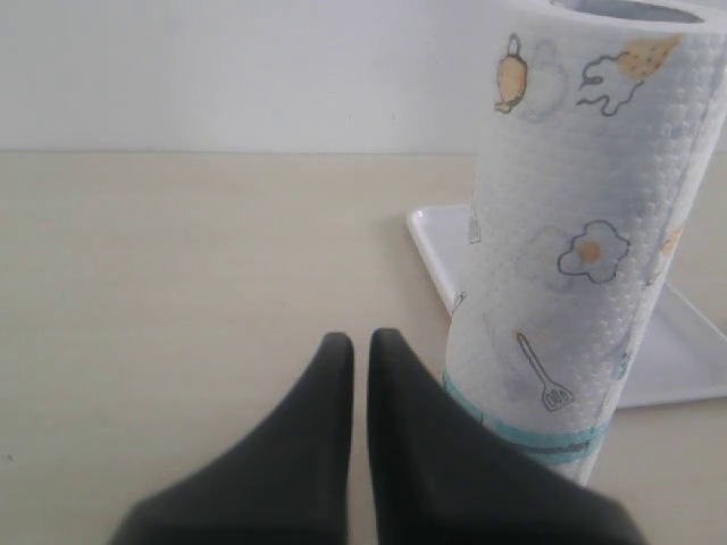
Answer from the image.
Query: Measure how much further back point 61,270 is relative to point 701,432. Use cm.
Result: about 9.7 cm
Query: Estimate, in the real 3D scene, the distance from point 302,189 to point 287,67. Use cm.
Result: about 13.5 cm
Query: So how far away from us is point 287,67 in this picture? Use cm.
Result: about 60.6 cm
Query: What's the z-distance of point 451,476 from the camera? Use cm.
Result: about 6.4 cm
Query: Which lies at a shorter distance from the camera: point 302,189 or point 661,248?
Result: point 661,248
